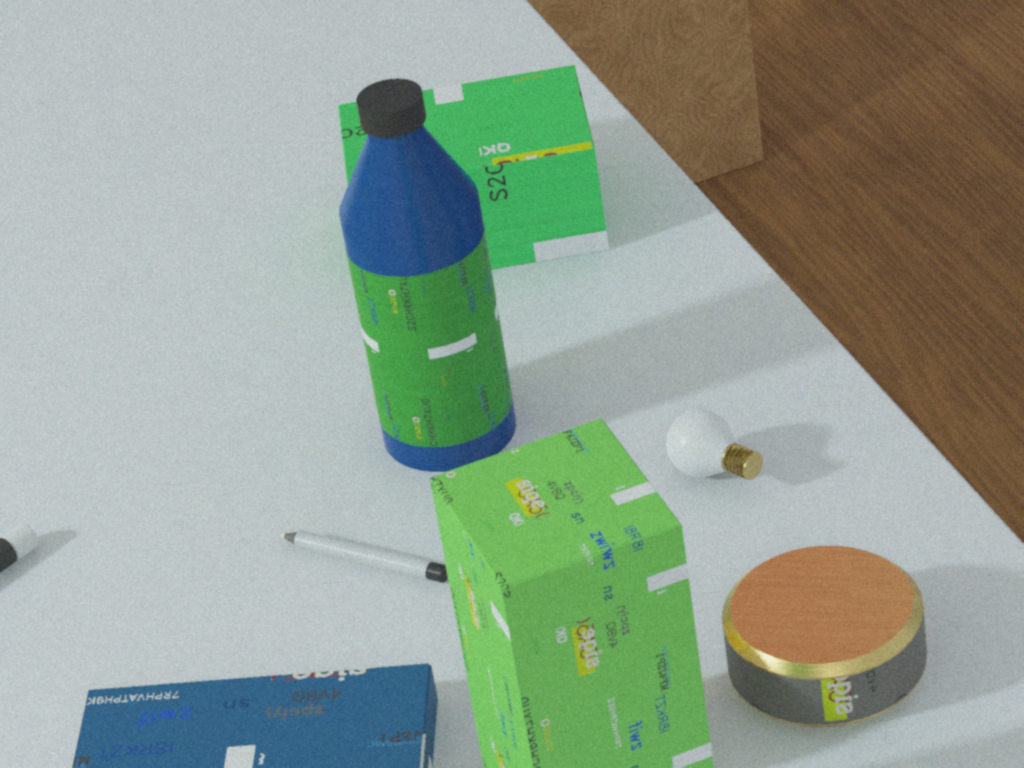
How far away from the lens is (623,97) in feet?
9.042

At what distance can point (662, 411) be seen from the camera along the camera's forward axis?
60.18 inches

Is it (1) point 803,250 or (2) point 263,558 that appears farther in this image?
(1) point 803,250

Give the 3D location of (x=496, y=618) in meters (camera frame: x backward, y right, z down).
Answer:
(-1.136, -0.006, 0.083)

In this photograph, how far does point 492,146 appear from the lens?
1.623 meters

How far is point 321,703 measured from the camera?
1359mm

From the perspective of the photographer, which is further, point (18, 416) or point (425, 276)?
point (18, 416)

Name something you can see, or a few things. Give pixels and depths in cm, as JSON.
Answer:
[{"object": "bottle", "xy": [424, 290], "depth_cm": 145.2}, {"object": "bulb", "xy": [709, 447], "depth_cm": 146.2}]

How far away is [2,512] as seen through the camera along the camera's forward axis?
1534mm

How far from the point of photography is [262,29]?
188.5 centimetres

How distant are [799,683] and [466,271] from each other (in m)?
0.263

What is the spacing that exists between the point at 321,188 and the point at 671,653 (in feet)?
2.072

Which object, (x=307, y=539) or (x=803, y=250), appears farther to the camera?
(x=803, y=250)

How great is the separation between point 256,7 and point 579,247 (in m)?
0.359

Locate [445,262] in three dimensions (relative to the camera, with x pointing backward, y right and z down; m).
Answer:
(-1.448, -0.030, -0.055)

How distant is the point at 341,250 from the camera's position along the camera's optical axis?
168.1 cm

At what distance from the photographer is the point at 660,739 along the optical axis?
1.177 meters

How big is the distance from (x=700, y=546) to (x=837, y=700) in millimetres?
143
